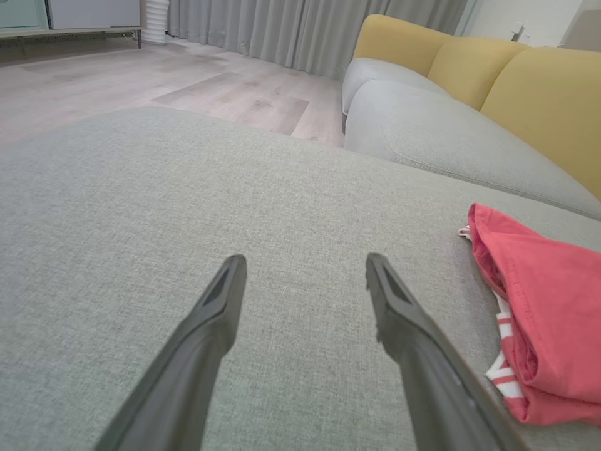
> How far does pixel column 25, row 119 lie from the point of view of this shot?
1095 mm
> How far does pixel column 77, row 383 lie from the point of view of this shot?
133 mm
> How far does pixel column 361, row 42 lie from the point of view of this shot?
2558 mm
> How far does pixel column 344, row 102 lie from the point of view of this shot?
1952 mm
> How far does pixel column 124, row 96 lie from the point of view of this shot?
1505 mm
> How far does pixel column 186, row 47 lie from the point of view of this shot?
3059 mm
